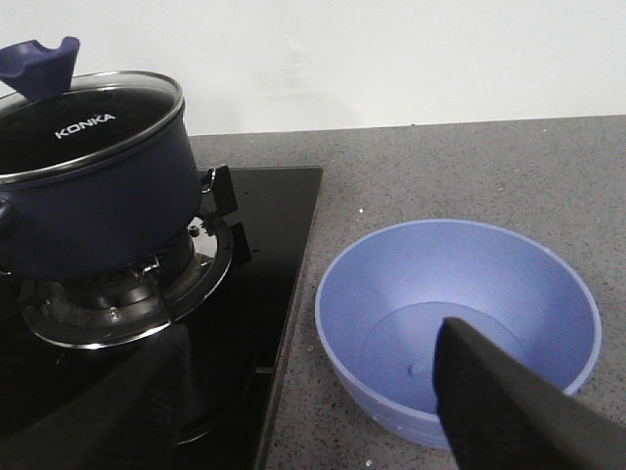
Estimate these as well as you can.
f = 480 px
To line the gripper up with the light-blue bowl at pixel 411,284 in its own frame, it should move 6.9 centimeters to the right and 8.8 centimeters down.
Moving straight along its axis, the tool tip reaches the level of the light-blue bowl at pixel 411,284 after 20.4 centimeters.
